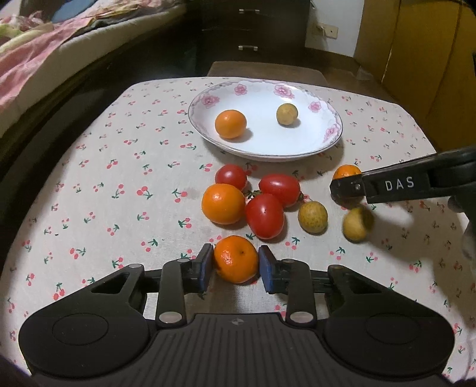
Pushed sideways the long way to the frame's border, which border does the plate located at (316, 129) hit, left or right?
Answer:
left
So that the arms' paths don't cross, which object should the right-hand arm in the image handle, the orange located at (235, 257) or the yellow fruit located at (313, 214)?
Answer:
the yellow fruit
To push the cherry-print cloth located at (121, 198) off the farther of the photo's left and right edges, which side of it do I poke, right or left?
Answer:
left
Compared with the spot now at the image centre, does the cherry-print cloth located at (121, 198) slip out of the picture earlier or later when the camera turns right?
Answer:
earlier
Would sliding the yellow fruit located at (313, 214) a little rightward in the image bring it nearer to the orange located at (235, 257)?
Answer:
no
